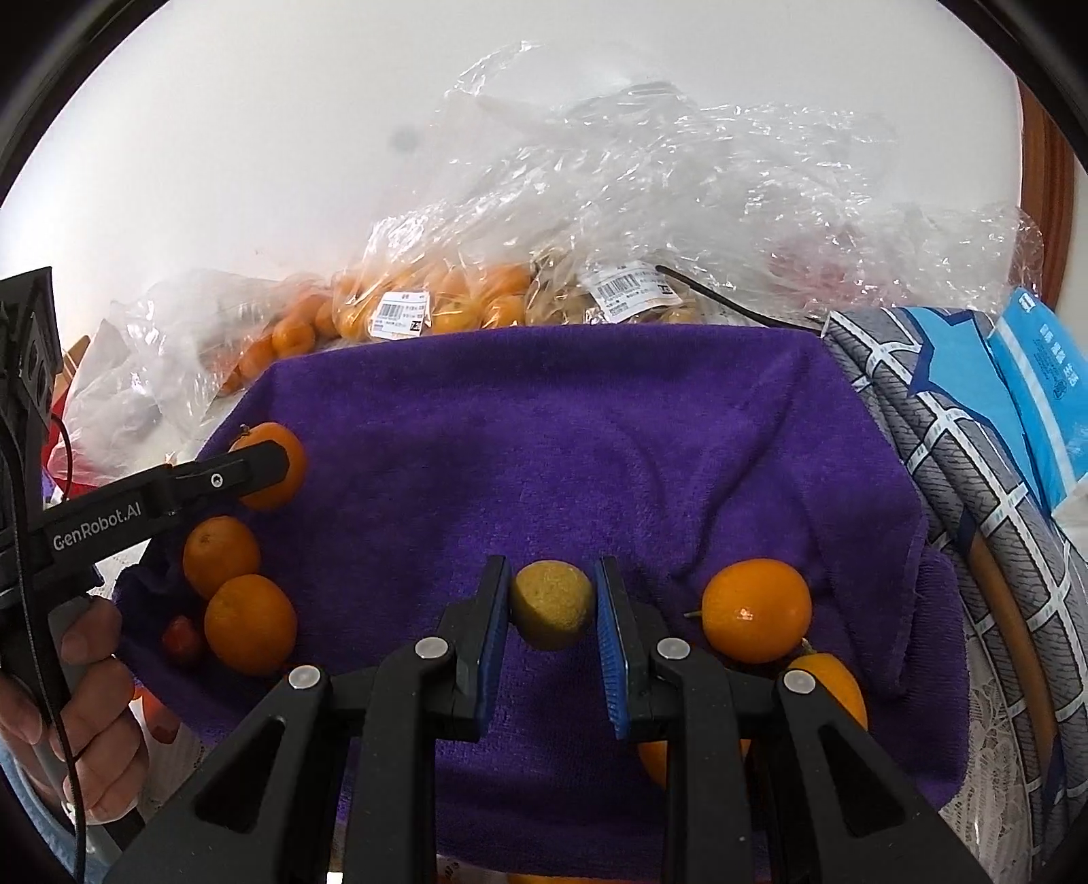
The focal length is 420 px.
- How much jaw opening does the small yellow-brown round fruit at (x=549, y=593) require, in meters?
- 0.023 meters
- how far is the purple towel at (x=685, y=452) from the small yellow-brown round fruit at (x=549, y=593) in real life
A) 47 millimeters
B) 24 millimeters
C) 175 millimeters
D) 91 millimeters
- D
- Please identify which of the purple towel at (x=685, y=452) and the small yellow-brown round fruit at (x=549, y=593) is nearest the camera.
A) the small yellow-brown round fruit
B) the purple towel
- A
